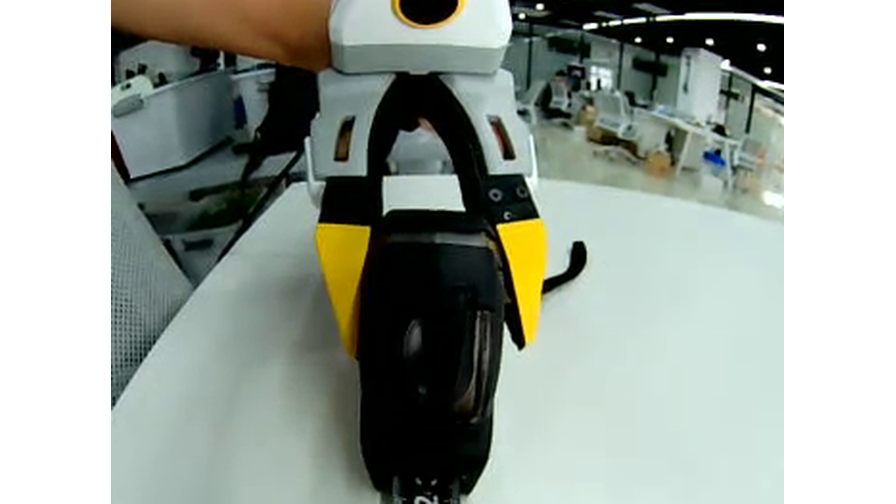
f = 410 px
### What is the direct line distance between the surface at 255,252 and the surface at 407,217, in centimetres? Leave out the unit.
22.6

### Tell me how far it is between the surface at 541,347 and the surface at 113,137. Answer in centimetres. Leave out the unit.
132.8

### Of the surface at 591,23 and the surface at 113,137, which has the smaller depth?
surface at 113,137

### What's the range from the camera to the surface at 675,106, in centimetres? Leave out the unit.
431.5

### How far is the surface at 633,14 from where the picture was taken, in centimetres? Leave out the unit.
422.1

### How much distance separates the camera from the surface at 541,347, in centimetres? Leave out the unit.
21.1

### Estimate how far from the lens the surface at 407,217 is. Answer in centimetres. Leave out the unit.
14.0

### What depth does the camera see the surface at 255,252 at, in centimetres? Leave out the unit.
31.3

